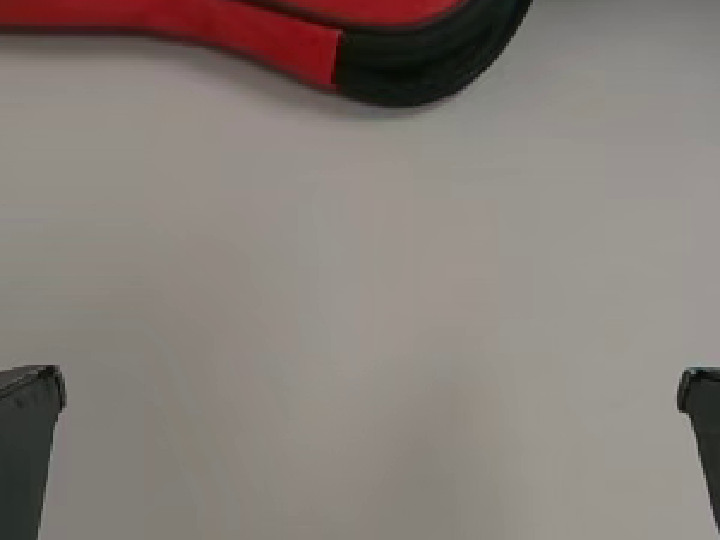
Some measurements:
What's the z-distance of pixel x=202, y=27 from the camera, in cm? 26.1
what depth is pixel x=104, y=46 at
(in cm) 26.6
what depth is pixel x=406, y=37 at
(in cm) 24.6
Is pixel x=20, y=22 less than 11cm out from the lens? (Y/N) N.
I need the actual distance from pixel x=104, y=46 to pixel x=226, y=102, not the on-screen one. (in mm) 42
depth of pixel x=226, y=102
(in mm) 254
